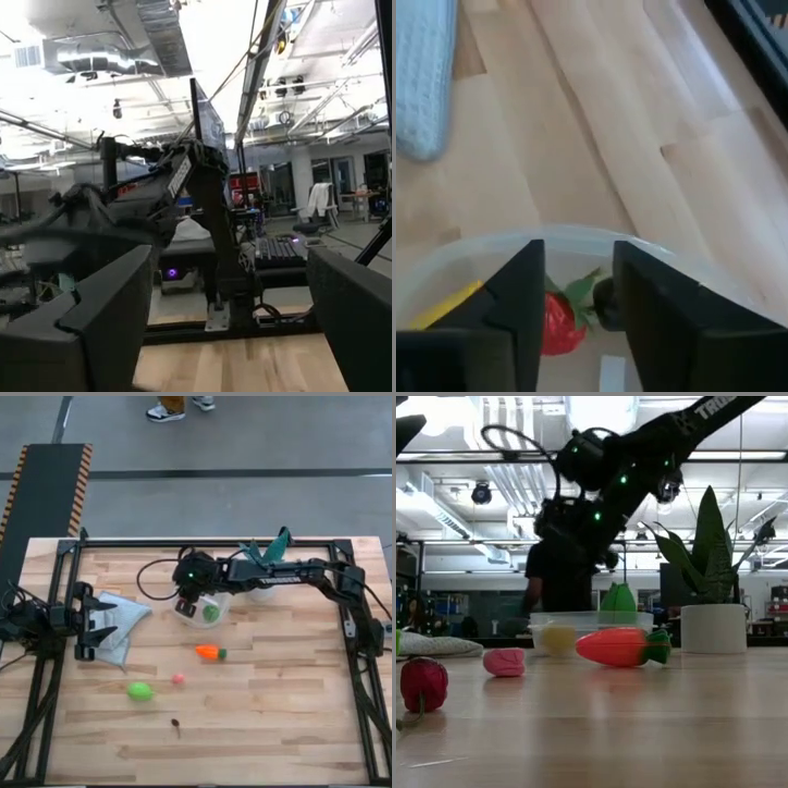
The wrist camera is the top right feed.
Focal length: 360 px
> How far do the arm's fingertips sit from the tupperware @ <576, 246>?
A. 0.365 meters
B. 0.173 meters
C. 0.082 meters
C
